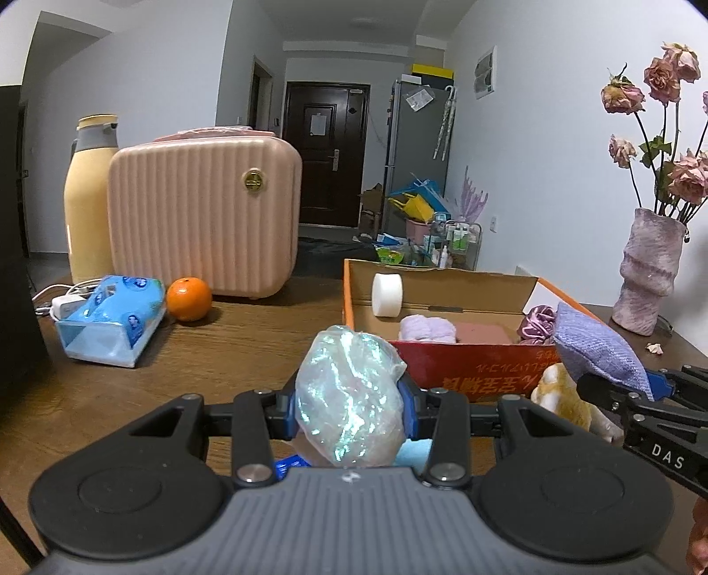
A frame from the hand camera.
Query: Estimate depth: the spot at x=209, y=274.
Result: 453 millimeters
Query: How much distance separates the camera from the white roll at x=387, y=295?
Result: 442 millimeters
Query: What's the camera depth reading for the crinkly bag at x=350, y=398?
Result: 115 millimeters
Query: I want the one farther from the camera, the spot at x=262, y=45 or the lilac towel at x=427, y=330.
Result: the spot at x=262, y=45
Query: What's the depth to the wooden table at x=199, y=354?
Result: 346 millimeters
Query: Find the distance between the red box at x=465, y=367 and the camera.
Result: 286 millimeters
